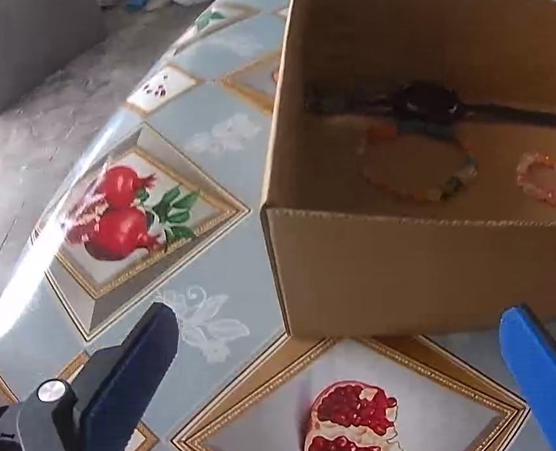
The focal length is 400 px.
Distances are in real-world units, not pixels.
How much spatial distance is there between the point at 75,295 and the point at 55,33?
1.43 metres

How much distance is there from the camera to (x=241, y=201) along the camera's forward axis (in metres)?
0.28

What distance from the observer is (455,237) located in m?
0.13

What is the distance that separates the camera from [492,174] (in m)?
0.27

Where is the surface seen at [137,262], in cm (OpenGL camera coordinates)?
(-9.6, -2.6, -26.0)

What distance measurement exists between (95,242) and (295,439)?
0.623 ft

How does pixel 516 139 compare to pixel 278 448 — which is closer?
pixel 278 448

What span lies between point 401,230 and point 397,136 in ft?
0.62

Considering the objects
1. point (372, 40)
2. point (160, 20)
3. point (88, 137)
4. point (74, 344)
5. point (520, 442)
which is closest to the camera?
point (520, 442)

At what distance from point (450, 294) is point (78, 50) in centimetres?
165.7

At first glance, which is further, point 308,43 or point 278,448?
point 308,43

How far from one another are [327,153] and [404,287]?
15.8 cm

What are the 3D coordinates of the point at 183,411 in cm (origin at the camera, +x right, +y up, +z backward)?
(-5.5, -10.4, -20.3)

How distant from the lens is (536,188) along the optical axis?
252mm

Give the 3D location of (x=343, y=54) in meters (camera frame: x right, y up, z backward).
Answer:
(0.050, 0.138, -0.300)

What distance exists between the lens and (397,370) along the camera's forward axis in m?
0.20

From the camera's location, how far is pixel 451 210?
254 mm

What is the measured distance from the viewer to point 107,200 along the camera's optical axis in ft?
0.96

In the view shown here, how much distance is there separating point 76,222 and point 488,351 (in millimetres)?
298

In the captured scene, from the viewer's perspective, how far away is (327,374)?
207 millimetres

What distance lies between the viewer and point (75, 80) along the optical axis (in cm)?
128.4

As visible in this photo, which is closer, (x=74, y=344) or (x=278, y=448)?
(x=278, y=448)

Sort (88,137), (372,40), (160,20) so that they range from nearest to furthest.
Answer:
(372,40) → (88,137) → (160,20)
